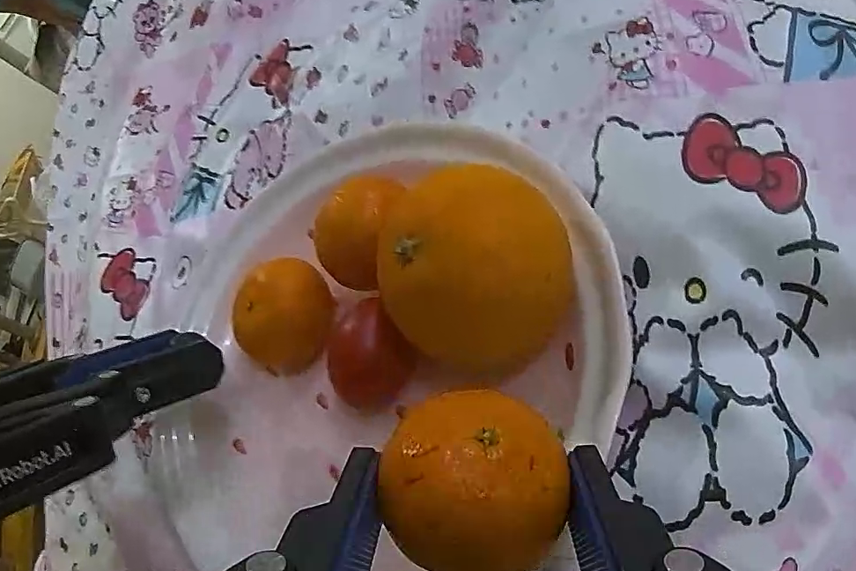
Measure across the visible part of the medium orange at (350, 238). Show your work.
Physical size ≈ 4.1 cm
Edges: (338, 281), (368, 176)
Size in the image = sqrt((368 - 338)^2 + (281 - 176)^2) = 109 px
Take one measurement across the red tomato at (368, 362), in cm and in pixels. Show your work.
Physical size ≈ 3.5 cm
Edges: (338, 318), (394, 398)
Size in the image = sqrt((394 - 338)^2 + (398 - 318)^2) = 98 px
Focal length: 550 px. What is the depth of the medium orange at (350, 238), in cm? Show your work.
Depth = focal length * physical size / size in the image = 550 * 4.1 / 109 = 20.7 cm
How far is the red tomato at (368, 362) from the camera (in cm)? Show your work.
Depth = focal length * physical size / size in the image = 550 * 3.5 / 98 = 19.6 cm
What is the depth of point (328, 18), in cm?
29.2
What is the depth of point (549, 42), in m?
0.21
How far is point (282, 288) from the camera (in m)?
0.20
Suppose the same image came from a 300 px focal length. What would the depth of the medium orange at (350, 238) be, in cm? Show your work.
Depth = focal length * physical size / size in the image = 300 * 4.1 / 109 = 11.3 cm
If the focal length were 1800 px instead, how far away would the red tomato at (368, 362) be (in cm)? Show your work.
Depth = focal length * physical size / size in the image = 1800 * 3.5 / 98 = 64.3 cm
